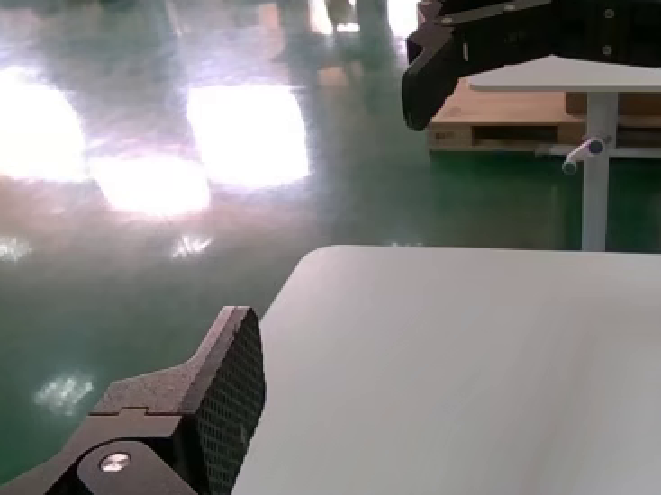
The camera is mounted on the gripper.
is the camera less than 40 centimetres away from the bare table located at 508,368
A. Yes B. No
B. No

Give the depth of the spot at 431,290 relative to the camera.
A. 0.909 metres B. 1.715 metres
A. 0.909 metres

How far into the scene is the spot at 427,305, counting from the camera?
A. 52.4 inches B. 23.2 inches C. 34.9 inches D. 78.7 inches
C. 34.9 inches

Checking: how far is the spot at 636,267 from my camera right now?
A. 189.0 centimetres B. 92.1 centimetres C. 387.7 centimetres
B. 92.1 centimetres

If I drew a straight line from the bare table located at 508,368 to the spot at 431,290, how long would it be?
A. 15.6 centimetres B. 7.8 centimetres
A. 15.6 centimetres

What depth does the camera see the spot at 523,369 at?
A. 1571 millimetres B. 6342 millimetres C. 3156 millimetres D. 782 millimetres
D. 782 millimetres

